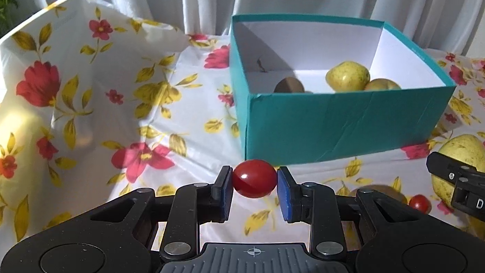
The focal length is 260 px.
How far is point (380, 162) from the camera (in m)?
0.307
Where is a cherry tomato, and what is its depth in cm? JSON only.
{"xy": [254, 183], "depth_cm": 13.4}
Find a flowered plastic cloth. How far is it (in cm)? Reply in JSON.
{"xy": [79, 103], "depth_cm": 30.5}
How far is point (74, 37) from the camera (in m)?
0.313
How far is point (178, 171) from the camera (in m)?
0.286
